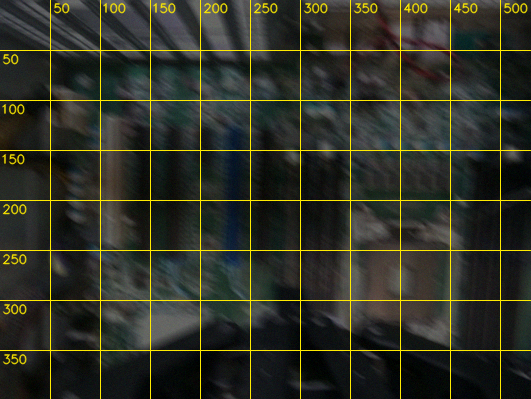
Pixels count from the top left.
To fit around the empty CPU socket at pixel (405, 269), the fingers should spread 5 cm.
